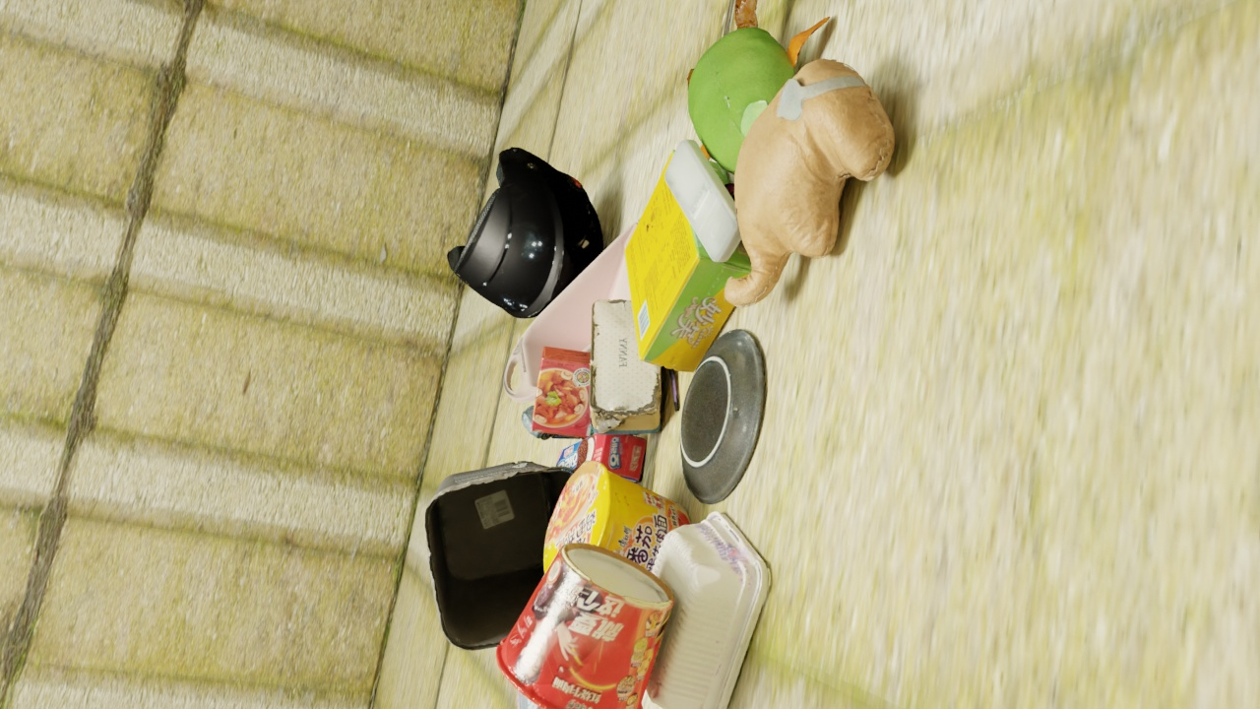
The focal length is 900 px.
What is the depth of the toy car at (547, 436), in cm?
125.3
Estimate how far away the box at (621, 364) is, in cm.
108.7
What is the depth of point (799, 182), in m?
0.75
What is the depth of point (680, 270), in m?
0.98
